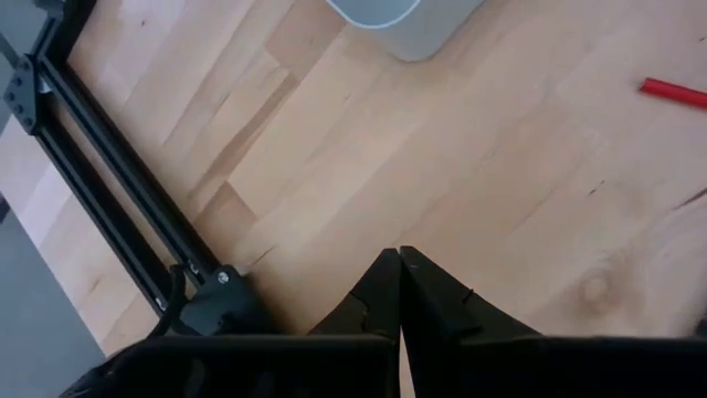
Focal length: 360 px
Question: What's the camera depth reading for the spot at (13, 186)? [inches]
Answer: about 17.0 inches

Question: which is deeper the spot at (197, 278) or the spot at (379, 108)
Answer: the spot at (197, 278)

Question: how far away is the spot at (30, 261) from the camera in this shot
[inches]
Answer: about 72.7 inches

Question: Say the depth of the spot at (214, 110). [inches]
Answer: about 12.4 inches

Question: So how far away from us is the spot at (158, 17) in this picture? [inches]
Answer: about 13.1 inches

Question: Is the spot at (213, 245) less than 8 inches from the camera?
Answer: no

